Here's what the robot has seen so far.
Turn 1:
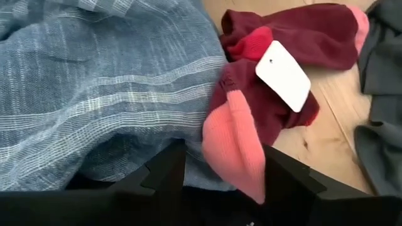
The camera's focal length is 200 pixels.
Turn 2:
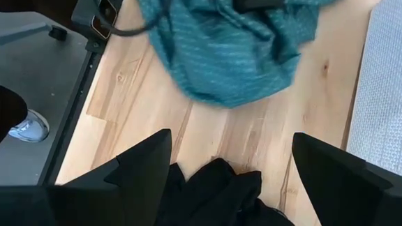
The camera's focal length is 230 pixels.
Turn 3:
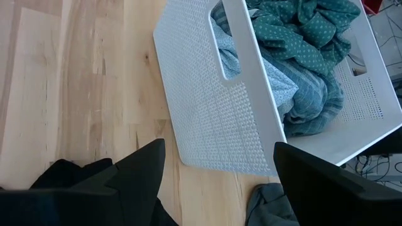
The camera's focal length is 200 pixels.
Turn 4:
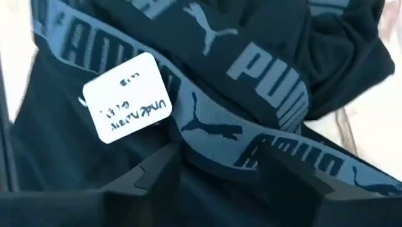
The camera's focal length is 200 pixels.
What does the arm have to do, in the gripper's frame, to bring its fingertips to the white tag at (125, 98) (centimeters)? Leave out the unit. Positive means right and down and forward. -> (-5.2, -2.6, 1.0)
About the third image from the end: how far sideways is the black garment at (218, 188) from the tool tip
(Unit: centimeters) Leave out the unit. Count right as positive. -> -0.3
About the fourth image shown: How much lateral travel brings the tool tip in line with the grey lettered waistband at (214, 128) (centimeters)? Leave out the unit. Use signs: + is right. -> -0.4
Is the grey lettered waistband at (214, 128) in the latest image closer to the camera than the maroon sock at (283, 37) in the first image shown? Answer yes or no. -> yes
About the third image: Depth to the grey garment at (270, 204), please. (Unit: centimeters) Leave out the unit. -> 40.5
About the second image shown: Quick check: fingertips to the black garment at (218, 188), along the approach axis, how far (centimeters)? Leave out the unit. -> 13.8
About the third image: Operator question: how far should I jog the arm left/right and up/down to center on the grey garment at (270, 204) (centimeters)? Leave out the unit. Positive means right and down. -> (12.6, 25.6)
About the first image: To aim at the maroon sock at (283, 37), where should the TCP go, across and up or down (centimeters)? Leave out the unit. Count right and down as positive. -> (5.9, -5.6)
